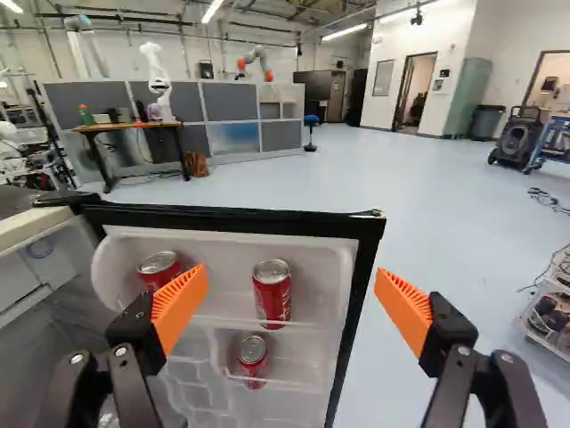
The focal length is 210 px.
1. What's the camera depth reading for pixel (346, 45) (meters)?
Roughly 8.16 m.
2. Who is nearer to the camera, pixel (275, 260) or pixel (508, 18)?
Pixel (275, 260).
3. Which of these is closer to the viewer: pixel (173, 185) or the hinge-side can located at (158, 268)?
The hinge-side can located at (158, 268).
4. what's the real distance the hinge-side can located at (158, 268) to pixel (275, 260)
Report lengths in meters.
Roughly 0.17 m.
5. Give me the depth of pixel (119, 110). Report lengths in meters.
Roughly 2.48 m.
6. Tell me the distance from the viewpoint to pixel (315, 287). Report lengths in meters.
Roughly 0.35 m.
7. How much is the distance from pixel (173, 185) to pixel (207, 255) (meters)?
Roughly 2.89 m.
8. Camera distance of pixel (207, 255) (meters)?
Roughly 0.35 m.
